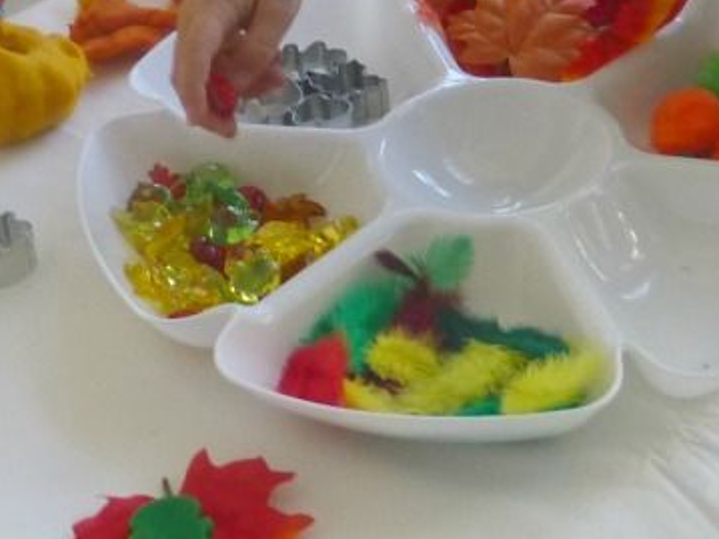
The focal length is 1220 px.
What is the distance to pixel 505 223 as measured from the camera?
55 centimetres

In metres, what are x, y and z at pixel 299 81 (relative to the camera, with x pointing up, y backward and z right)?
(0.11, -0.68, -0.03)

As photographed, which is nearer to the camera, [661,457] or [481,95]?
[661,457]

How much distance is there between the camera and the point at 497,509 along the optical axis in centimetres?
45

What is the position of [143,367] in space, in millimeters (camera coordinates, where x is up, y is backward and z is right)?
(-42, -525, -93)

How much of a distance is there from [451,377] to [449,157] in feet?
0.57

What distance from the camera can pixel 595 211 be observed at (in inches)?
22.6

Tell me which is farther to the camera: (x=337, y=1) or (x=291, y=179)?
(x=337, y=1)

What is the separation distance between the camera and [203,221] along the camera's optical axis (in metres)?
0.58

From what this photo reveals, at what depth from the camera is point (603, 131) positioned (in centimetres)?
61

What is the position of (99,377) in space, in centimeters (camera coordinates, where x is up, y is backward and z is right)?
(-5, -52, -11)

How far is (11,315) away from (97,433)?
92 millimetres

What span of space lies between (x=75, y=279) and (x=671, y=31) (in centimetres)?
35

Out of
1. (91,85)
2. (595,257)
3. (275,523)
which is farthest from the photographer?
(91,85)

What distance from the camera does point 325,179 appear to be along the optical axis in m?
0.61

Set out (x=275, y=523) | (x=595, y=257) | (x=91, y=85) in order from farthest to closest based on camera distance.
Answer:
(x=91, y=85), (x=595, y=257), (x=275, y=523)

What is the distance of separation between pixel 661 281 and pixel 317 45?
0.25 meters

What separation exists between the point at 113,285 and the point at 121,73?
0.21m

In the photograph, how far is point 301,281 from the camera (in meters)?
0.52

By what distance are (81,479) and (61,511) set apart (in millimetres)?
17

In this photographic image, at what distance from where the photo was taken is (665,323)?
1.78ft

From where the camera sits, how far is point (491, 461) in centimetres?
47

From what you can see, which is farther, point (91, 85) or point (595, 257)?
point (91, 85)
